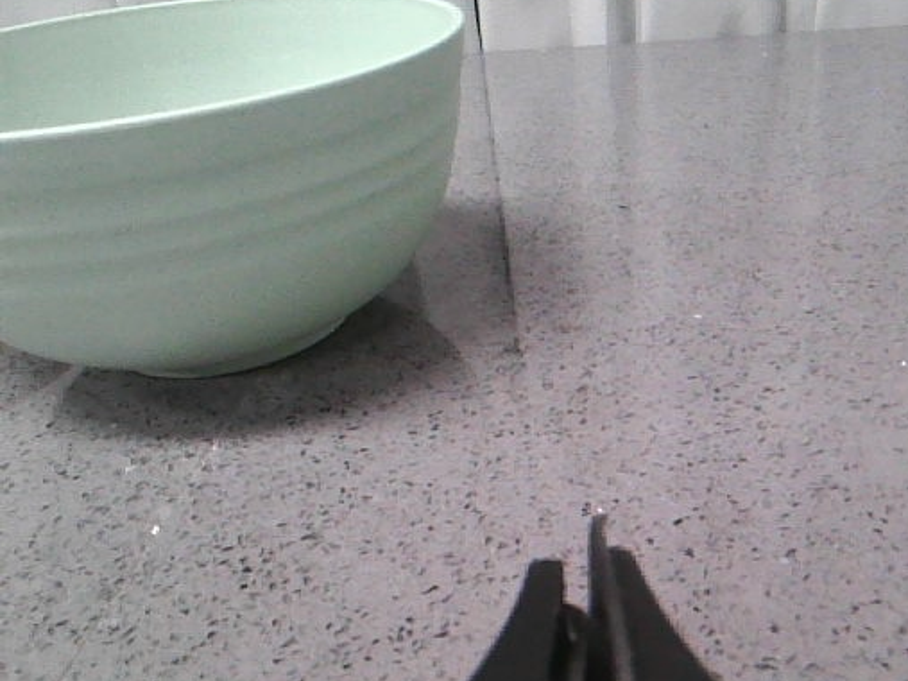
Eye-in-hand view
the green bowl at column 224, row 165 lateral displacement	Left by 8.7 cm
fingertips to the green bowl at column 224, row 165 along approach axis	12.2 cm
